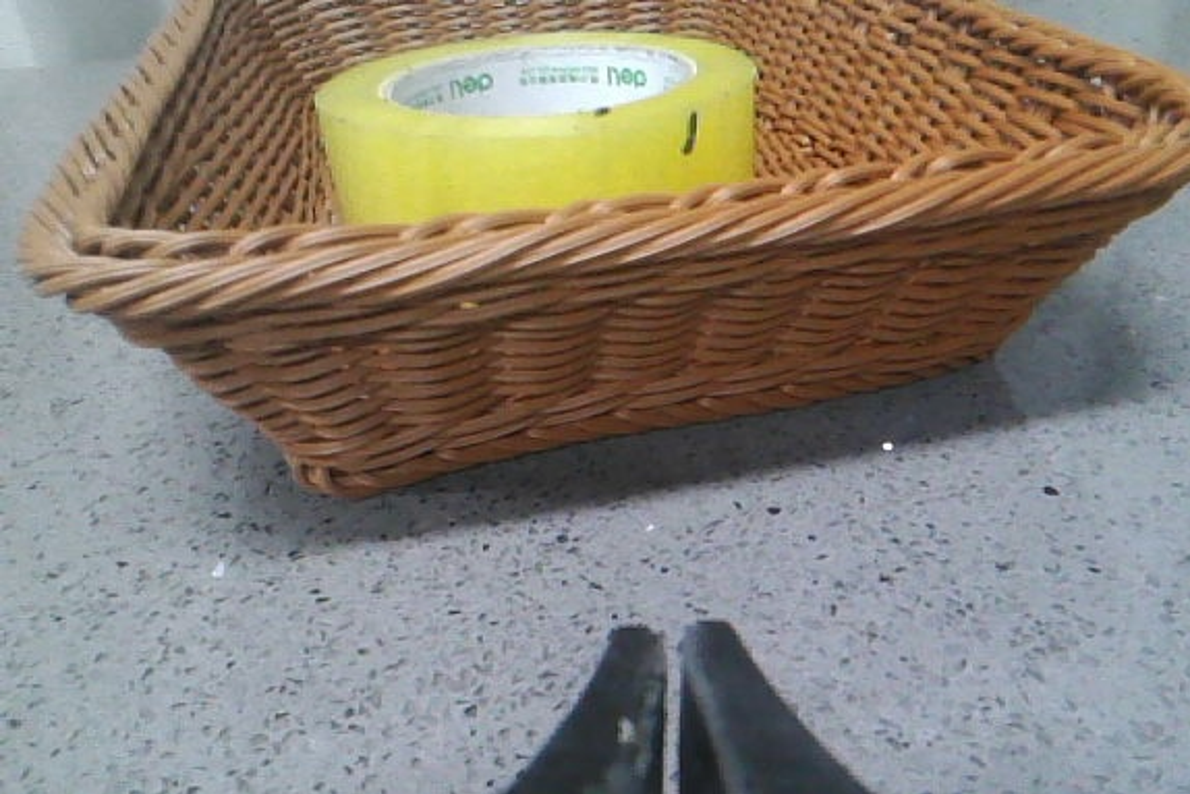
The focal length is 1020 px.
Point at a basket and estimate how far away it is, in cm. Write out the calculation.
Pixel: (622, 291)
Edges: (21, 248), (1097, 248)
Apparent size = 1097 - 21 = 1076 px
Actual size: about 20.8 cm
Distance from the camera = focal length * actual size / apparent size = 1020 * 20.8 / 1076 = 19.7 cm
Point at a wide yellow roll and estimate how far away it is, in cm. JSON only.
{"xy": [535, 131], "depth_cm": 22.3}
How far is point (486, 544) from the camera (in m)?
0.21
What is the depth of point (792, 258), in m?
0.20
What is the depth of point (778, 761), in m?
0.08
